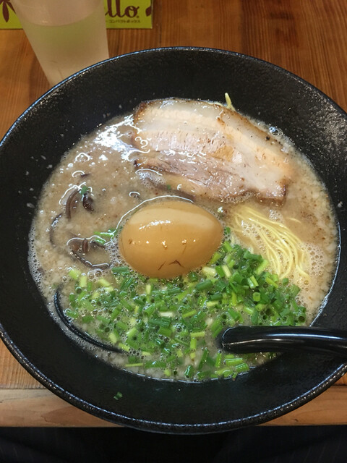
Prompt: Give me the width of the ramen noodle soup, please. No need to be exact.
Response: 16 cm

Prompt: Give me the longest visible dimension of the sliced chashu pork. No need to be exact.
Response: 9 cm

Prompt: Depth reading at the sliced chashu pork? No need to be exact.
Response: 34 cm

